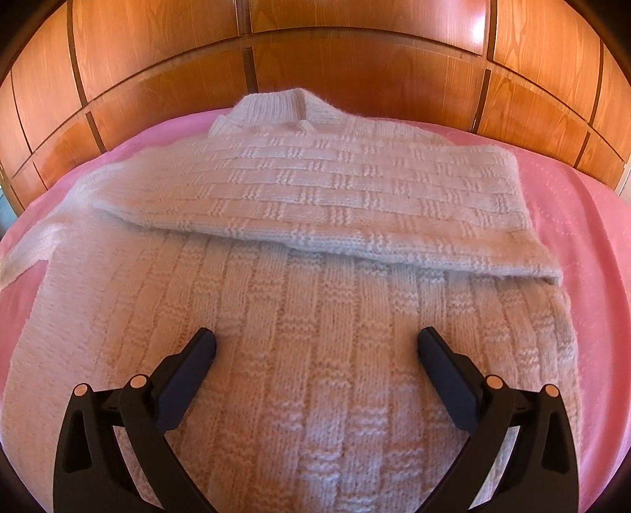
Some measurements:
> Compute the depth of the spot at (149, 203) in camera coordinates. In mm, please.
~144 mm
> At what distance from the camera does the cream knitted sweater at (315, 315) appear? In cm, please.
~10 cm
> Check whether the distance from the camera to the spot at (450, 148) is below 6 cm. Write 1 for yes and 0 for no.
0
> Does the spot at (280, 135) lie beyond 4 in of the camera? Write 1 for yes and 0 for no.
1
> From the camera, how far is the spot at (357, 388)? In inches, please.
~3 in
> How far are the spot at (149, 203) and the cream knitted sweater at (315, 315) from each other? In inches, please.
~6 in
